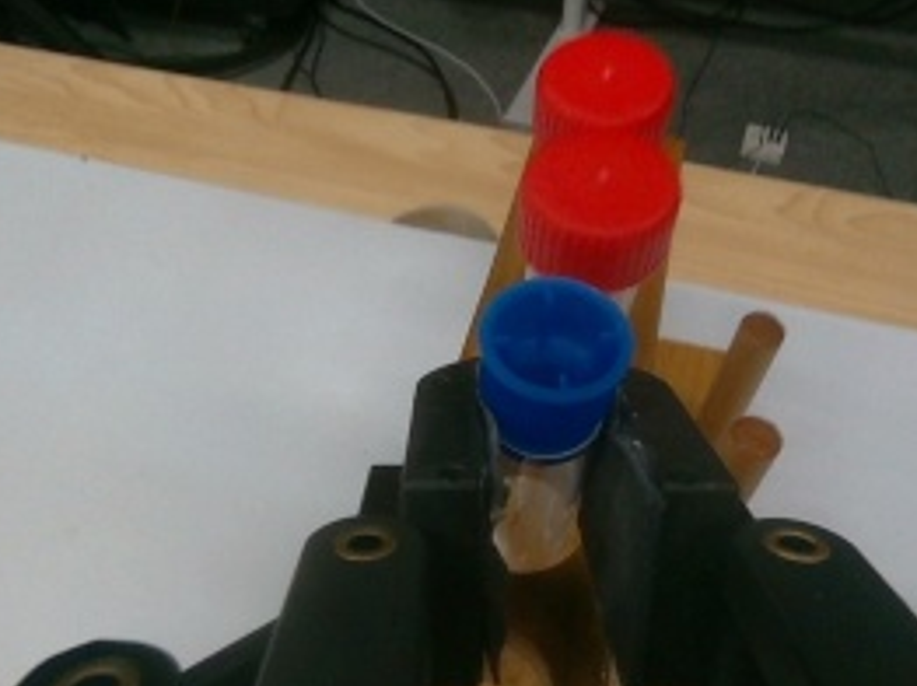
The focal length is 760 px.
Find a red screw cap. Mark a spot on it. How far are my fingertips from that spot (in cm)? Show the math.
Where the fingertips would meet: at (520, 445), depth ≈ 11.2 cm
Red screw cap: at (600, 187), depth ≈ 9.7 cm
Ahead = object depth - fingertip depth = 9.7 - 11.2 = -1.5 cm
Right of the fingertips ≈ 0.9 cm
Down from the fingertips ≈ -3.4 cm
Total distance = sqrt(ahead^2 + right^2 + down^2) = sqrt((-1.5)^2 + 0.9^2 + (-3.4)^2) = 3.8 cm
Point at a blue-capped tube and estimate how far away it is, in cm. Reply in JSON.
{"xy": [558, 330], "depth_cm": 7.7}
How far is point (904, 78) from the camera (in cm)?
148.0
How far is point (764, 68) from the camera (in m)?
1.509
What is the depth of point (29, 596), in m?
0.202
